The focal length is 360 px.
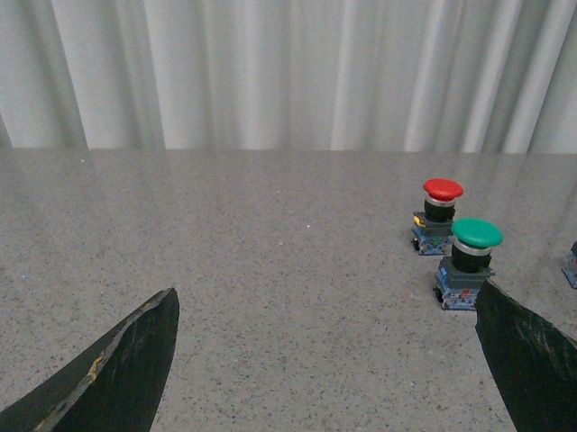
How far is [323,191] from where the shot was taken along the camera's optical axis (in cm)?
52.5

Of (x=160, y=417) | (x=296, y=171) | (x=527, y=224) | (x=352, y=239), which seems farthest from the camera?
(x=296, y=171)

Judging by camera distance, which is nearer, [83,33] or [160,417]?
[160,417]

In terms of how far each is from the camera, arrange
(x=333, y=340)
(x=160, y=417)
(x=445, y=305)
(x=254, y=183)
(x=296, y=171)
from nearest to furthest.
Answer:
(x=160, y=417) < (x=333, y=340) < (x=445, y=305) < (x=254, y=183) < (x=296, y=171)

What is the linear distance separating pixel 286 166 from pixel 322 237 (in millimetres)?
240

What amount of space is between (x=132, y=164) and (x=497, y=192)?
0.594 meters

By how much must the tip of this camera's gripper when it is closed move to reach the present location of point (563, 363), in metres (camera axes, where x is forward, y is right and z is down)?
(-0.031, 0.045, 0.010)

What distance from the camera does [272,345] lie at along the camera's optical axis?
274 mm

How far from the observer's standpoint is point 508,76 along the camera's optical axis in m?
0.633

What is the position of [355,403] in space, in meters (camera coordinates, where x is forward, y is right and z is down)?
(0.232, 0.044, 0.118)

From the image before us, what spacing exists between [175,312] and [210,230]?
0.333m

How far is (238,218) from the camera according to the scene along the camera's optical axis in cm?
45.3

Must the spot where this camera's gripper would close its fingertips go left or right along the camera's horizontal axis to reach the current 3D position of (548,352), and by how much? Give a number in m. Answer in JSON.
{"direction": "right", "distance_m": 0.044}

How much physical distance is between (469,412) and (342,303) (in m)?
0.122

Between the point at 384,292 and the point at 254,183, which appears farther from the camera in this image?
the point at 254,183

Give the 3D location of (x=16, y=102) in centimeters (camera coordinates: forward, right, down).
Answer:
(64.9, -49.4, -21.7)

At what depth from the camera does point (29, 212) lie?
465 millimetres

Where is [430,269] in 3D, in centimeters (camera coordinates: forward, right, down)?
(36.0, 14.3, 4.8)

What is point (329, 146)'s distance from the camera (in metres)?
0.682

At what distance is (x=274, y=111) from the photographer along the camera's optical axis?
652 millimetres

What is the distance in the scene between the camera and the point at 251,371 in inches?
9.98

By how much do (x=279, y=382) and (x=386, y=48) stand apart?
57.5cm

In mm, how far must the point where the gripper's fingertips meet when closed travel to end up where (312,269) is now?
259

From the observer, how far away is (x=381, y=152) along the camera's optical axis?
696 millimetres

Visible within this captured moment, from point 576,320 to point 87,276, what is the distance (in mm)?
441

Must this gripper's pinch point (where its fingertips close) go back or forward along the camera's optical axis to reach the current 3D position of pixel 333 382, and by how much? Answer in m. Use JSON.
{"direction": "forward", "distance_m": 0.144}
